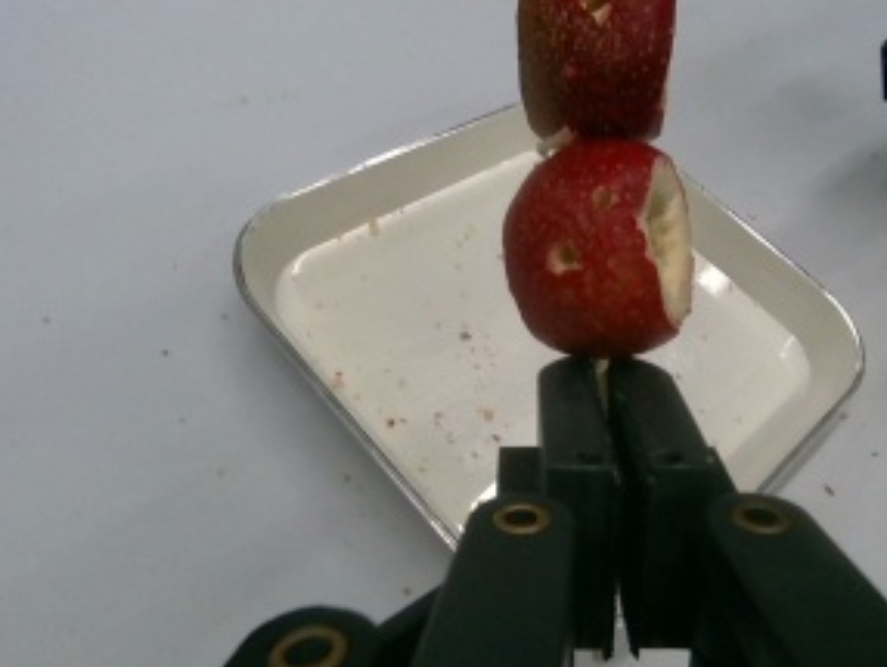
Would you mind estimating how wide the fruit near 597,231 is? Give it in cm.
2.5
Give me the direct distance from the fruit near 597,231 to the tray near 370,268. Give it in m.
0.133
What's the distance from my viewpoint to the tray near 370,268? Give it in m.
0.207
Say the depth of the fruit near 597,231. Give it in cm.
8.8
